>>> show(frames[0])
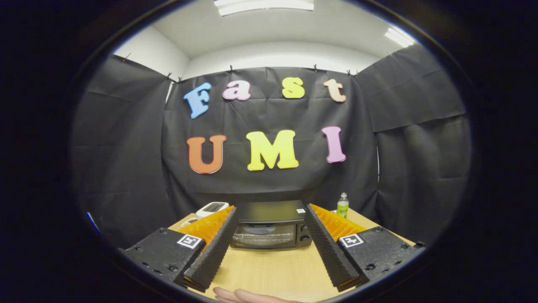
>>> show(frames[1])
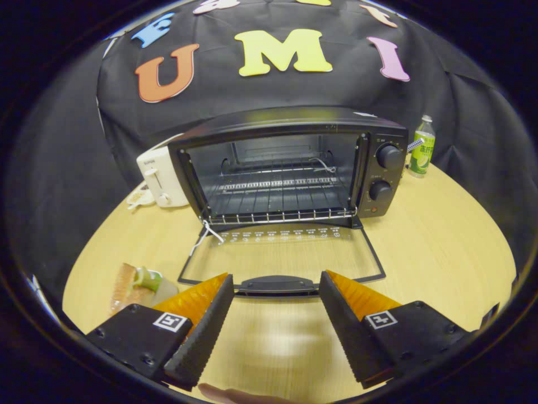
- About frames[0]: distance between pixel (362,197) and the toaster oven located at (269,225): 854 mm
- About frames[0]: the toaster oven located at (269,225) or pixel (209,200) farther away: pixel (209,200)
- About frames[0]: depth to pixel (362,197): 847 mm
